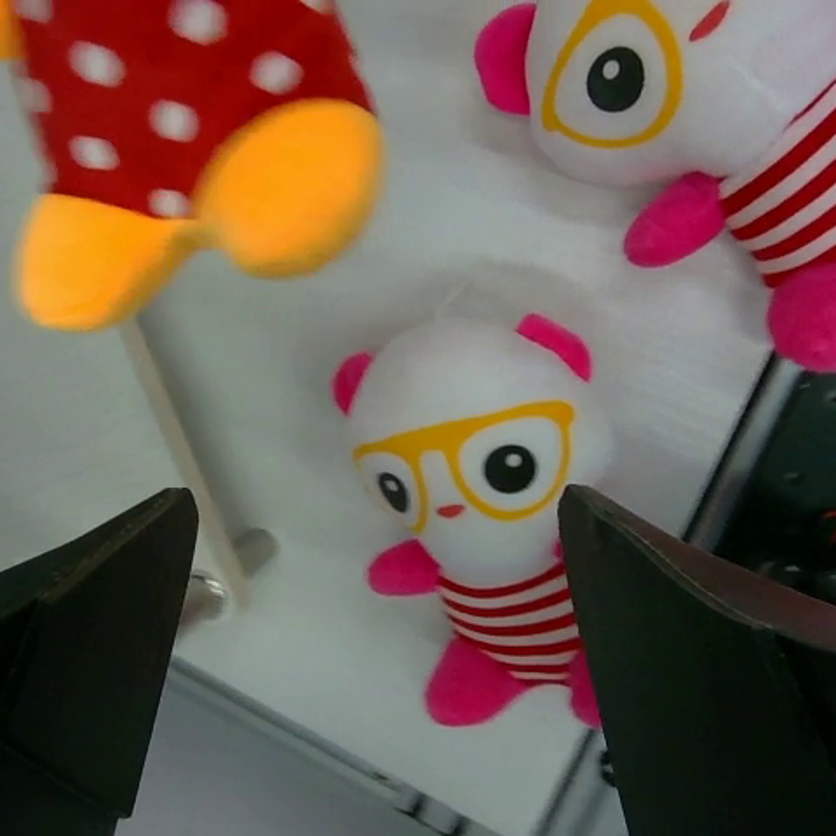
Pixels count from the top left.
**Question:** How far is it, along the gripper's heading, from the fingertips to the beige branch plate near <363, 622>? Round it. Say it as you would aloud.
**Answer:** not in view

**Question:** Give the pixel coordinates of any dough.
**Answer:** not found

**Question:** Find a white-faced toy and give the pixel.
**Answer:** <476, 462>

